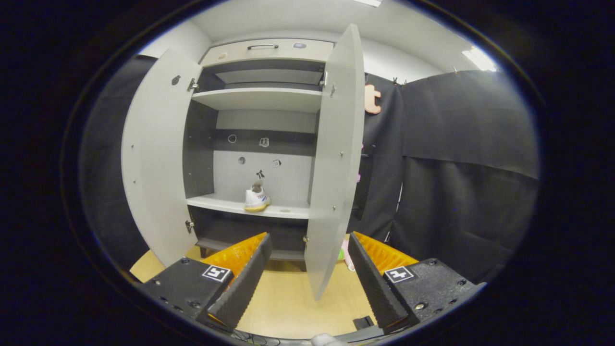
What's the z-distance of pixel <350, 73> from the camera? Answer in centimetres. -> 18.5 centimetres.
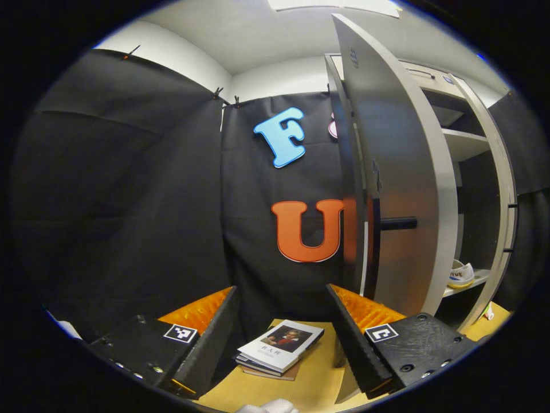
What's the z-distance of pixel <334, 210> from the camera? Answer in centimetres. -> 78.1 centimetres.
